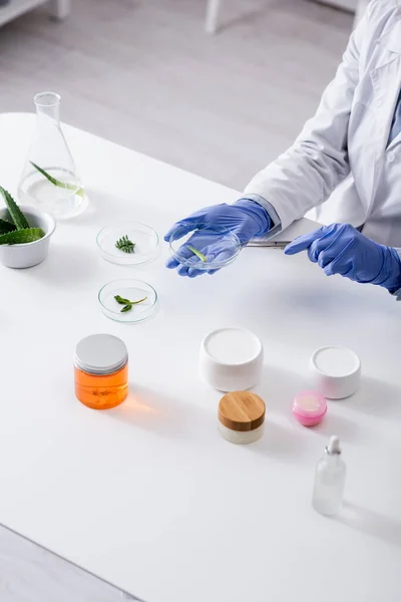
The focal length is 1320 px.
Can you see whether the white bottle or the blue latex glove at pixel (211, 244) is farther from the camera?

blue latex glove

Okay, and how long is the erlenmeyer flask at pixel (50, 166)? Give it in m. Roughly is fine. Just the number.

0.2

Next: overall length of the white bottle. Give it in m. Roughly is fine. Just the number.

0.1

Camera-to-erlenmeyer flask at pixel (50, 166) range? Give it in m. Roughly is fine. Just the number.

1.9

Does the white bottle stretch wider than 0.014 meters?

Yes.

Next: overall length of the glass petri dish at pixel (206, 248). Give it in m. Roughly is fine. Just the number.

0.1

